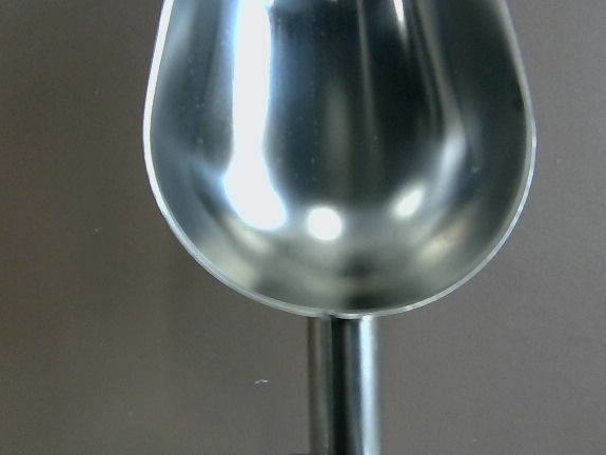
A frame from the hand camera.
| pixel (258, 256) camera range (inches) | 5.4 |
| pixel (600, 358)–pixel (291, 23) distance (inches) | 6.8 |
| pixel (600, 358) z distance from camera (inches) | 7.6 |
